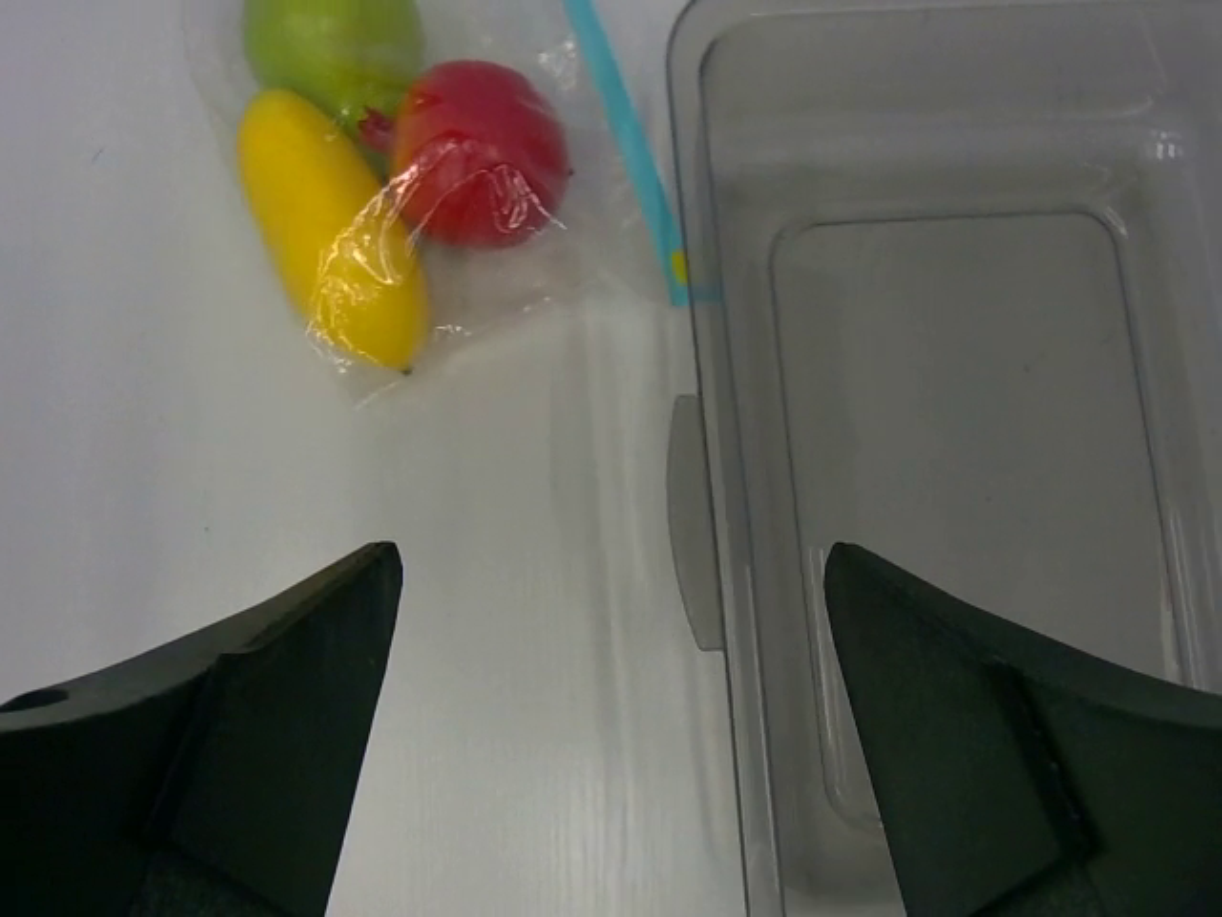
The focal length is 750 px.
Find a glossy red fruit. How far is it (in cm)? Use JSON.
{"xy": [482, 167], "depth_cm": 29.4}
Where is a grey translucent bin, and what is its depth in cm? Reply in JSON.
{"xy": [951, 205], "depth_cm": 37.6}
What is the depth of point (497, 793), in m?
0.333
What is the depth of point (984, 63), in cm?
33.5
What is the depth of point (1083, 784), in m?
0.068
